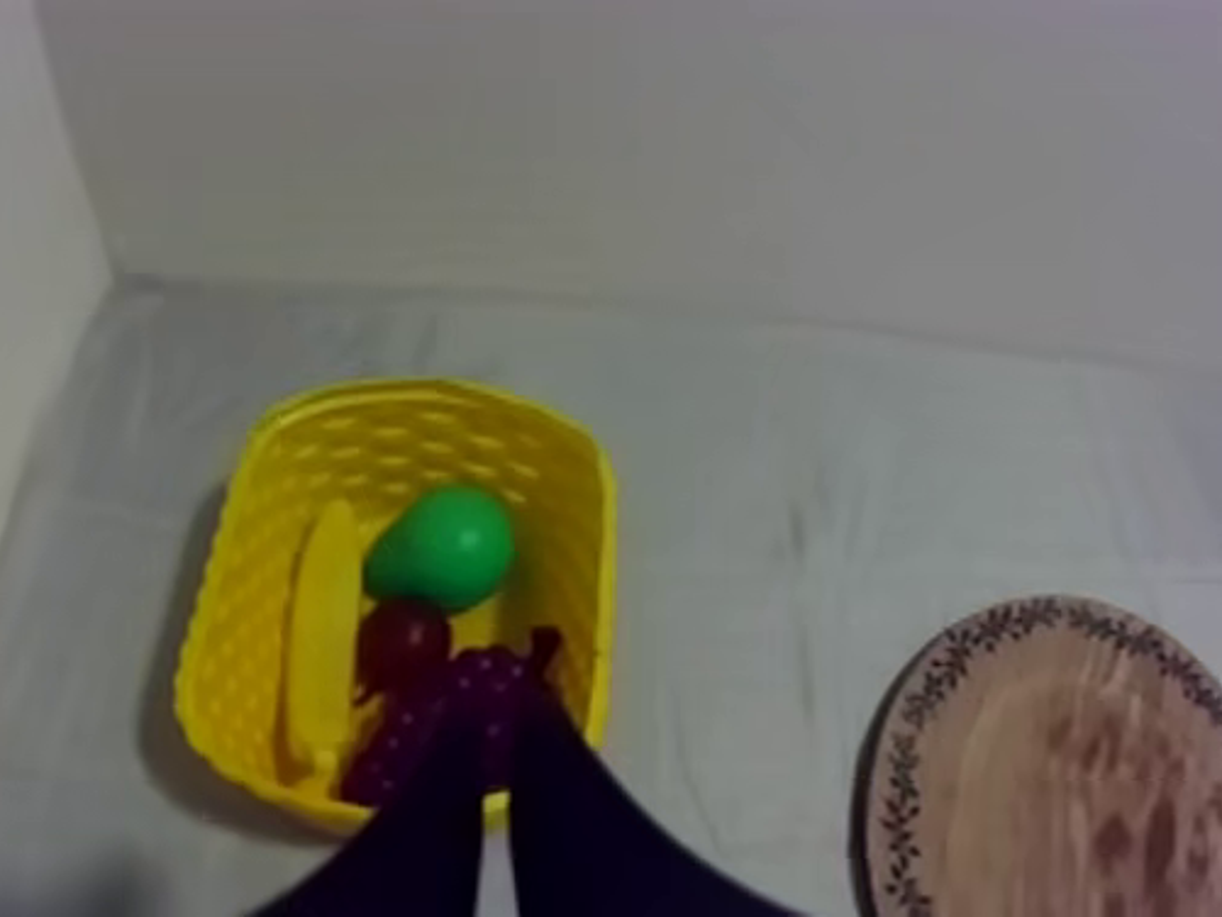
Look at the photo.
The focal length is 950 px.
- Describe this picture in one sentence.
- Dark gripper fingers reach over a yellow basket of toy fruit on a pale surface, with a round board with a leafy border nearby.
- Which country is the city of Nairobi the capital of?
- Kenya
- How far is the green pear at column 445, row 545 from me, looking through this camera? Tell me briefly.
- Close to 0.495 meters.
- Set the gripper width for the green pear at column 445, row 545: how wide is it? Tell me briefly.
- 0.078 meters wide.
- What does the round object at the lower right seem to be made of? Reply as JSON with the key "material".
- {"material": "wood"}
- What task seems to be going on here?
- Picking up or placing toy fruit
